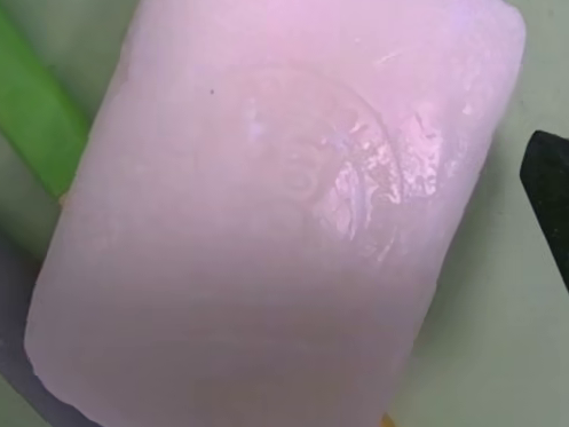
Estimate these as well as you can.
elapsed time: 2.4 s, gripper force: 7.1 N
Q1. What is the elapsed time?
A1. 2.4 s

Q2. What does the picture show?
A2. A close-up of a pale pink, rounded block that looks like a bar of soap, on a pale green surface with a bright green object at the left and a dark one at the right.

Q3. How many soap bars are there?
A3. One soap bar.

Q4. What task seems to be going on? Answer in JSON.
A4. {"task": "possibly picking up or handling a bar of soap", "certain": false}

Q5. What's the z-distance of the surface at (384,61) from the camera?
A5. Approximately 10.5cm.

